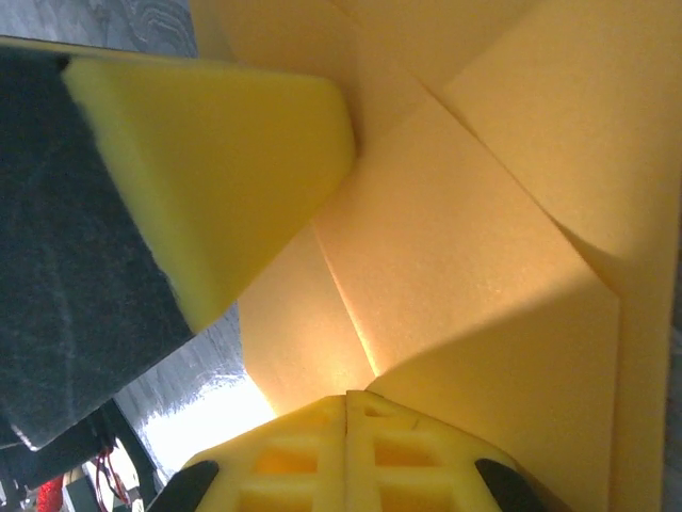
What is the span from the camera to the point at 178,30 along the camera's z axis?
109 mm

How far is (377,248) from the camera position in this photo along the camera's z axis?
7.7cm

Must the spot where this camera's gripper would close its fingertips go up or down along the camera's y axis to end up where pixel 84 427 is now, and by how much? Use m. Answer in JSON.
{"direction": "down", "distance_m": 0.101}

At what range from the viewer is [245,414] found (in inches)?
5.62

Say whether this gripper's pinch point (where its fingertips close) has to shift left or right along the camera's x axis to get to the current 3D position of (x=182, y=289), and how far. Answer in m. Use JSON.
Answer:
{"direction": "left", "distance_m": 0.022}

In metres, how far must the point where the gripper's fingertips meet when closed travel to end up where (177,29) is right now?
0.11

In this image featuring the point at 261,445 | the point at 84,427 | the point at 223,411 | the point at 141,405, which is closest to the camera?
the point at 261,445

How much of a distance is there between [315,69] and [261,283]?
0.06 m

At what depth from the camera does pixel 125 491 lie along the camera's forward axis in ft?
1.11

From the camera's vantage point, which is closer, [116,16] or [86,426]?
[116,16]

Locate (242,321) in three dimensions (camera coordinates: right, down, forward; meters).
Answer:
(-0.030, 0.020, 0.126)

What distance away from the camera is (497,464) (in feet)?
0.20

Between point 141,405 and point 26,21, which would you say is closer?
point 26,21

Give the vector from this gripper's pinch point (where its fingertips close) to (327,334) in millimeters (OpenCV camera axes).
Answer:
(-4, -18, 2)

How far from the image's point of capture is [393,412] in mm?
80

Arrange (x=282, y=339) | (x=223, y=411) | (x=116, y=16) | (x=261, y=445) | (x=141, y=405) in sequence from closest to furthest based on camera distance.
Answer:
(x=261, y=445) → (x=282, y=339) → (x=116, y=16) → (x=223, y=411) → (x=141, y=405)

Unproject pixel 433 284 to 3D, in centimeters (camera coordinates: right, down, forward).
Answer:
(1.5, 0.5, 7.0)

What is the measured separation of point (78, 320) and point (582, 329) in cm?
6.5

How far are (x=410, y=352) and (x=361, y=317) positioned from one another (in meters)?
0.01

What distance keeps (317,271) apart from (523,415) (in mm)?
49

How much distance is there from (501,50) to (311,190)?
3.2cm

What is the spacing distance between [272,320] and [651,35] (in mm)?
95

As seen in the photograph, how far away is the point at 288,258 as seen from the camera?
0.10 m

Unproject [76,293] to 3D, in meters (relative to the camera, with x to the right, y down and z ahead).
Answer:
(-0.033, 0.005, 0.051)

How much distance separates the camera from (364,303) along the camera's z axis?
8.3cm

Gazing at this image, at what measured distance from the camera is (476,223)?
6.1 centimetres
